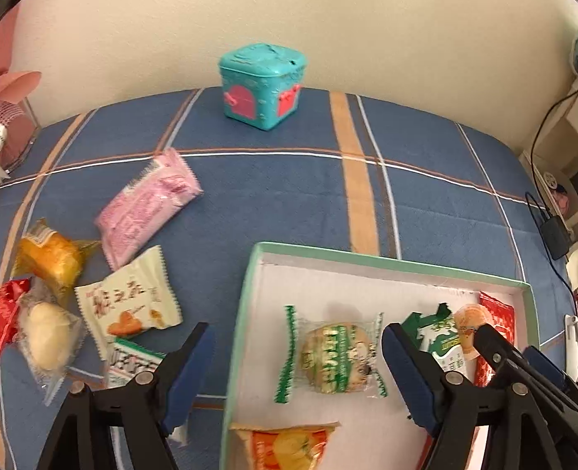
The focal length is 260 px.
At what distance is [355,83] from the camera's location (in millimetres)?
347

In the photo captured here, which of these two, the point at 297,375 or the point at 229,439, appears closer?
the point at 229,439

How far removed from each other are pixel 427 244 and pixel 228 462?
24.3 centimetres

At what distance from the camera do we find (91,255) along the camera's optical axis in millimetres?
185

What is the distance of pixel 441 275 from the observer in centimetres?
18.6

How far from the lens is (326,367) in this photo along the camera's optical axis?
0.467 feet

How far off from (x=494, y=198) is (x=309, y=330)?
319 mm

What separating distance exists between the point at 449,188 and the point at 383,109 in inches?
6.17

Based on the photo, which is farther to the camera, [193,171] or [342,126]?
[342,126]

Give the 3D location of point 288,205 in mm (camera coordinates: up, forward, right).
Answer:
(26, 223, -1)

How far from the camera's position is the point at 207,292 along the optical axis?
18.1 centimetres

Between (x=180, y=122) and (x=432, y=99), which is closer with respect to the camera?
(x=180, y=122)

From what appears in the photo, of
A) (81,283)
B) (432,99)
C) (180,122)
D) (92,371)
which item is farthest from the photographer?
(432,99)

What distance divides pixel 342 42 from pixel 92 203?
389 mm

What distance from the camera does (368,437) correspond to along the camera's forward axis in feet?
0.444

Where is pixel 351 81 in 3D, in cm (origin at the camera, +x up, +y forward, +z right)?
(24.8, 34.6, 9.5)

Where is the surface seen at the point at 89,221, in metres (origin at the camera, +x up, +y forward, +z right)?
(0.019, 0.200, -0.202)

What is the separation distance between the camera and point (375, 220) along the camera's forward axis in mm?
225

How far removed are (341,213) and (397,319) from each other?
10.3cm

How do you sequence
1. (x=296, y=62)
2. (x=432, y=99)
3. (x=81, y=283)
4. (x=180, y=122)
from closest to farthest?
1. (x=81, y=283)
2. (x=296, y=62)
3. (x=180, y=122)
4. (x=432, y=99)

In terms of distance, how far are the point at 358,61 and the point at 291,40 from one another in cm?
10.6

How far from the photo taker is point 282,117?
0.284 meters

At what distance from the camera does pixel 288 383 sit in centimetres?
14.4
